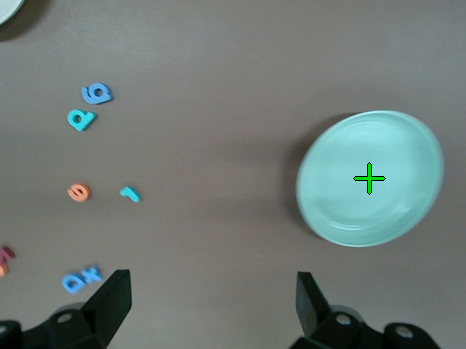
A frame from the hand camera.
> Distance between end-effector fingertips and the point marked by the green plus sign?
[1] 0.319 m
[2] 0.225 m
[1]
